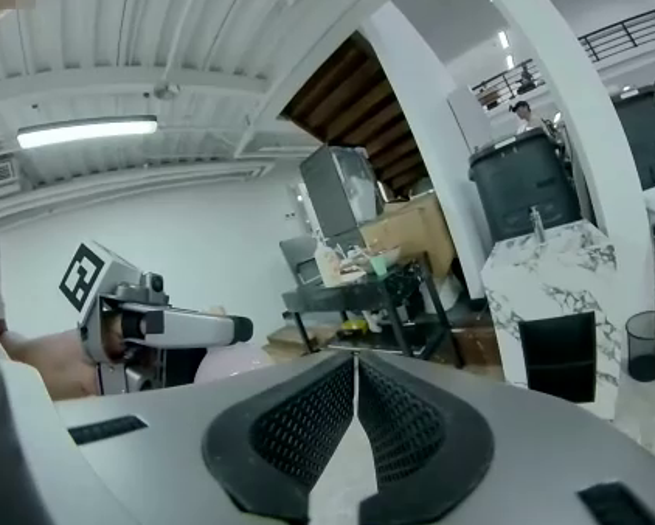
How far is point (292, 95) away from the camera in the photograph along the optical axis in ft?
6.758

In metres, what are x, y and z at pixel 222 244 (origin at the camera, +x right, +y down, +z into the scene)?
(-1.480, -0.229, 3.239)

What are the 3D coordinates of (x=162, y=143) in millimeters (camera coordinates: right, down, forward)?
(-2055, -1362, 2391)

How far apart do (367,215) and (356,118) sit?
50.08 inches

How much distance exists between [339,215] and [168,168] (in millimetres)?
2388

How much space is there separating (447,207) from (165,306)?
154.3 cm

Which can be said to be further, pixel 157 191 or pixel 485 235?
pixel 157 191

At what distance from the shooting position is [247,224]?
11.409 ft

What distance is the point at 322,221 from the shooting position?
7.772 feet

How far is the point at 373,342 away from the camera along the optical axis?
162.5 cm

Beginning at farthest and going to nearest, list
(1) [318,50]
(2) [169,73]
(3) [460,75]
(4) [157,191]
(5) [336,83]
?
(3) [460,75] → (4) [157,191] → (5) [336,83] → (1) [318,50] → (2) [169,73]

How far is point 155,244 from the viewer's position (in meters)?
2.775

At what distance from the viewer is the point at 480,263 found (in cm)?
144.5

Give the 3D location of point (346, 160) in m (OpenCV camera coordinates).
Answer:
(0.170, -0.970, 2.108)

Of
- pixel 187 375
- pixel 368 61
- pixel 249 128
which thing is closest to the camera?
pixel 187 375

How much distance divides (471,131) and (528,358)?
2253mm

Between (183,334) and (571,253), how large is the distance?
93.3cm

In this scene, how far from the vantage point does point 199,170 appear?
9.494 ft

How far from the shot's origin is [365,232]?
165.6 centimetres

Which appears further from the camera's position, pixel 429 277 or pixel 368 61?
pixel 368 61

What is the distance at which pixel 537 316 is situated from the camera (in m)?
0.632

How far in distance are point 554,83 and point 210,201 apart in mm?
3812
